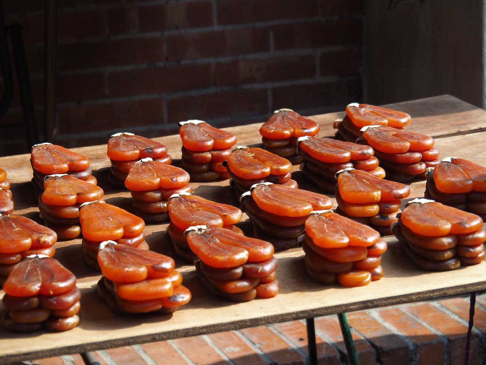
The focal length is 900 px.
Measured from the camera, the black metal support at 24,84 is 1.608 meters away.
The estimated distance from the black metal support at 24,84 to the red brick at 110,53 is 0.239 meters.
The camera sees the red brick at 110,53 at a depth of 1.793 meters.
